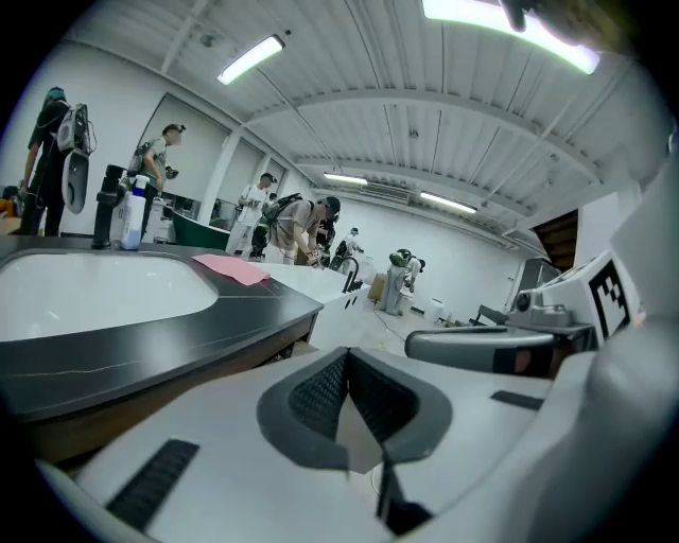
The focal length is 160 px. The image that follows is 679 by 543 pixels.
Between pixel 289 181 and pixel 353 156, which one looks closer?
pixel 353 156

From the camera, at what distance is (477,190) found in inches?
86.84

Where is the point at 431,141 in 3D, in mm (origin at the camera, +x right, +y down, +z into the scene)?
(1301, -1906, 1805)

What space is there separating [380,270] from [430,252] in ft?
4.536

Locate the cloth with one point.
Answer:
(232, 268)

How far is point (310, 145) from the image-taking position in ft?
9.714

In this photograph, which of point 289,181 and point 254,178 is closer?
point 254,178

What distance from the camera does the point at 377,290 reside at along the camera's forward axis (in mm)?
3630

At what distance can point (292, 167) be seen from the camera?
3.857 metres

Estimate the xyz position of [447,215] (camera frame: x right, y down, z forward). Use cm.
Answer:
(261.6, -138.3, 350.3)

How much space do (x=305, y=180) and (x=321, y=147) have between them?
1666mm

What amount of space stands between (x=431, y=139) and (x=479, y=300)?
12.549 ft

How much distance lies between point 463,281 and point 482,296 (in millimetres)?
672

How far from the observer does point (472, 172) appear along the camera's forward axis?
6.461ft

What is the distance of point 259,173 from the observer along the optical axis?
3188 mm

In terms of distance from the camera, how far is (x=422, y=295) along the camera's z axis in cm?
387.9

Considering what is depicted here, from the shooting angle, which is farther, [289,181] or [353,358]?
[289,181]

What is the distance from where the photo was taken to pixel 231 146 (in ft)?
7.756
